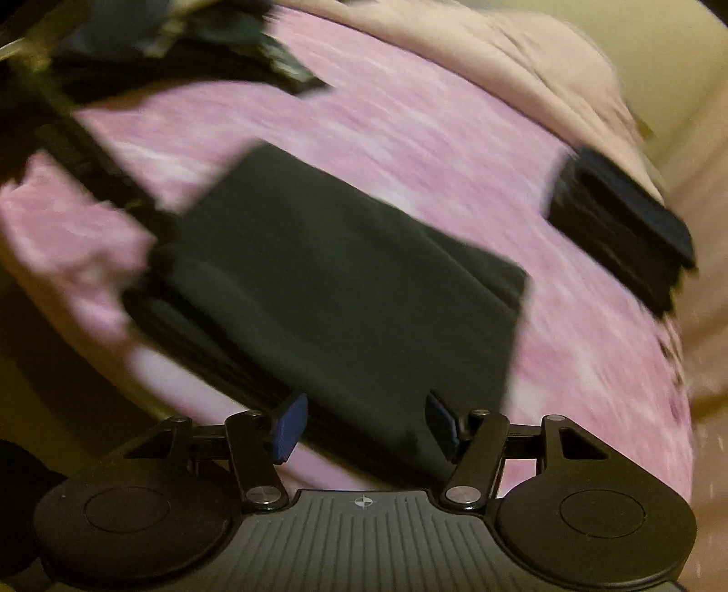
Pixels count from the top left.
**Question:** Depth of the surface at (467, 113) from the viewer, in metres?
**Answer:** 0.600 metres.

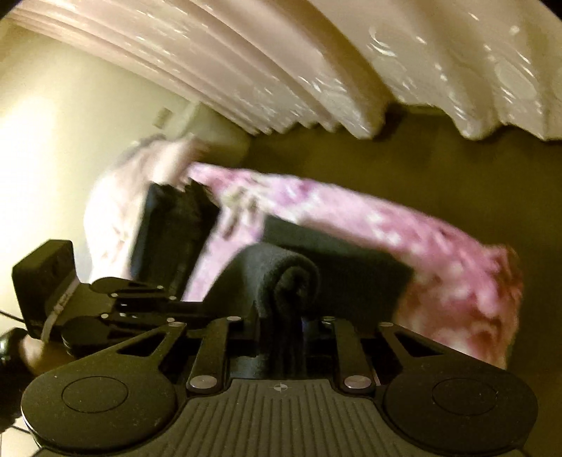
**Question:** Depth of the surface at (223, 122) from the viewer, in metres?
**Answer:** 1.678 metres.

